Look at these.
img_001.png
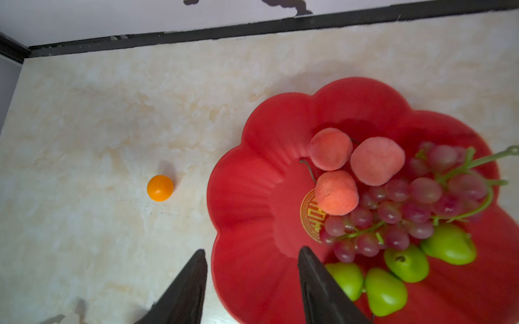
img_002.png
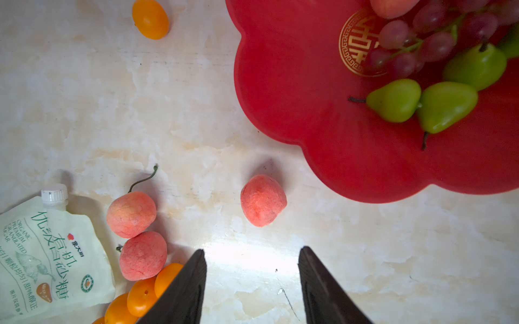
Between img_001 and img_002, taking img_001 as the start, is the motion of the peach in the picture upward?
no
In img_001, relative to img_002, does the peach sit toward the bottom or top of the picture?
top
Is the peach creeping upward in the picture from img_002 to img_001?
yes
